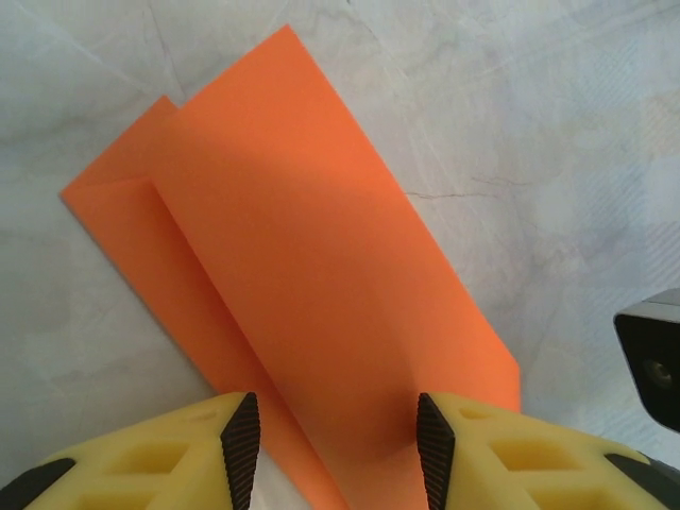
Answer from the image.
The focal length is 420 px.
Ignoring left-right and up-down, how far ahead of the fingers along the tool axis is the folded bright orange paper sheet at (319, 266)? A rough figure will do.
Answer:
2 centimeters.
how far should the hand go to the side and up or down to be in front of the folded bright orange paper sheet
A rough figure will do.
Answer:
Left: 0 centimeters, up: 3 centimeters.
